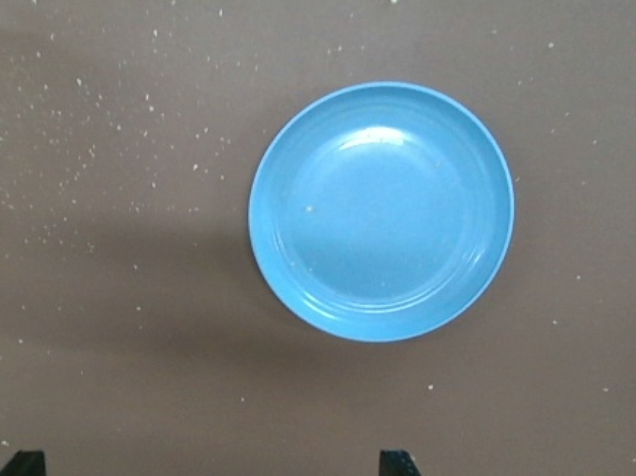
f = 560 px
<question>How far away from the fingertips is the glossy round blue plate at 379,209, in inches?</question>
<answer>I estimate 12.2in.</answer>
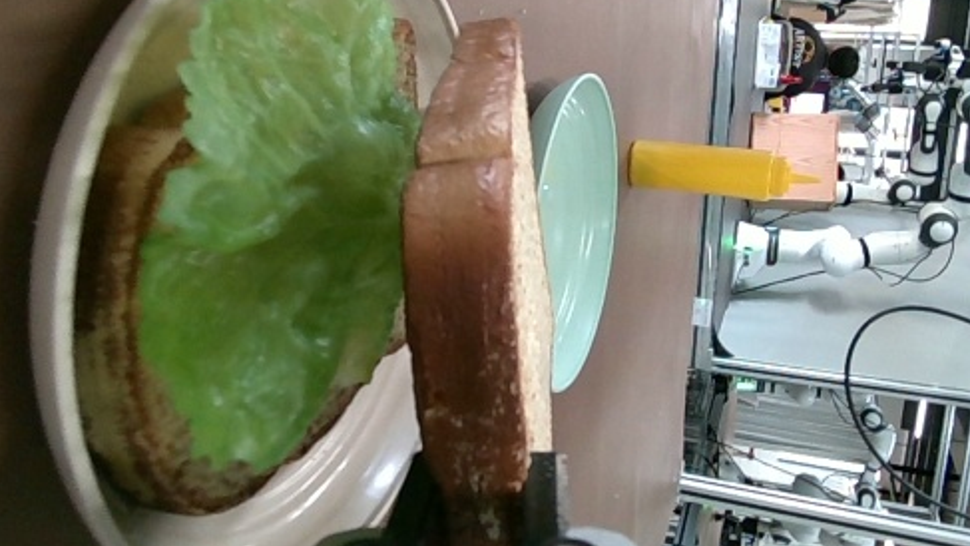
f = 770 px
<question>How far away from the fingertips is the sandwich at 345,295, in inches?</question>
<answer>I estimate 2.1in.</answer>
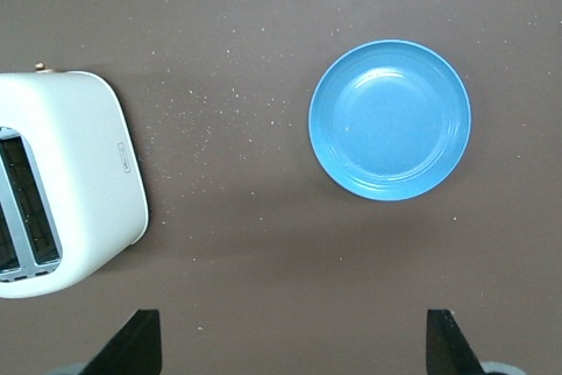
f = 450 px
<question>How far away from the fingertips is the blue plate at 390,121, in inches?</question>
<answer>I estimate 16.7in.</answer>
